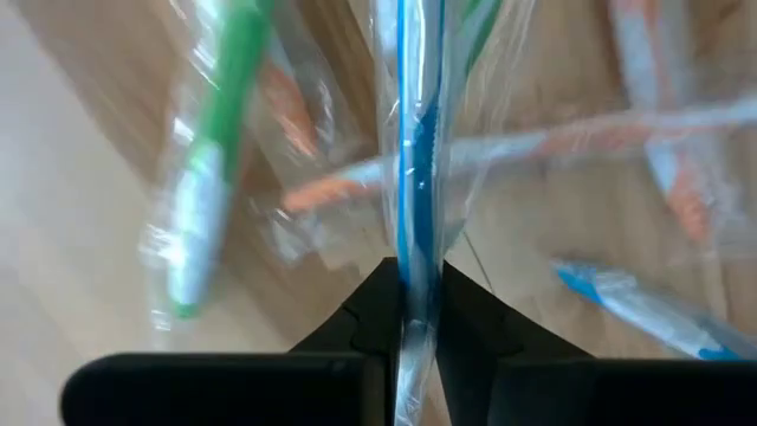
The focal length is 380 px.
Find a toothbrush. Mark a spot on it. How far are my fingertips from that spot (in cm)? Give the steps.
Where the fingertips would meet: pixel (416, 283), depth ≈ 11.0 cm
Toothbrush: pixel (208, 173), depth ≈ 11.3 cm
Ahead = object depth − fingertip depth = 11.3 − 11.0 = 0.3 cm
Right of the fingertips ≈ -6.1 cm
Down from the fingertips ≈ -3.2 cm
Total distance = √(ahead² + right² + down²) = √(0.3² + (-6.1)² + (-3.2)²) = 6.9 cm
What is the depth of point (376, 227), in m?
0.133
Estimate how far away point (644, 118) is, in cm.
11.7
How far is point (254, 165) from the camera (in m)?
0.125
